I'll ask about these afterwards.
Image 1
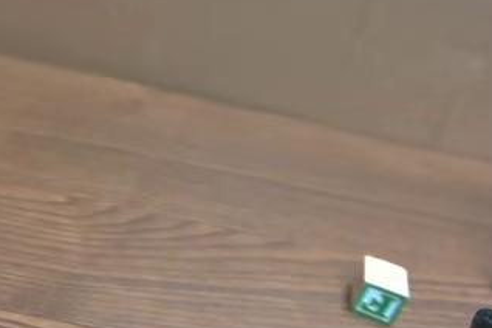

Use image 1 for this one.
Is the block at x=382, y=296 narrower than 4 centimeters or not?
yep
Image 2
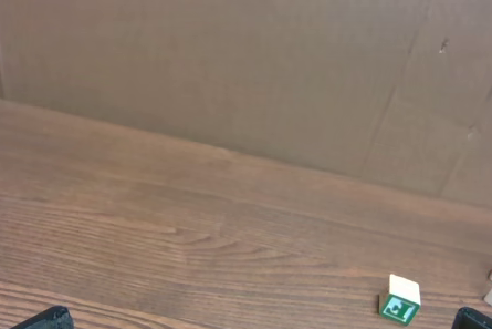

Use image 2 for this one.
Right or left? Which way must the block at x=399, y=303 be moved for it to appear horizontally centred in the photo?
left
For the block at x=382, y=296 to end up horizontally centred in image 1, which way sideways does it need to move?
left
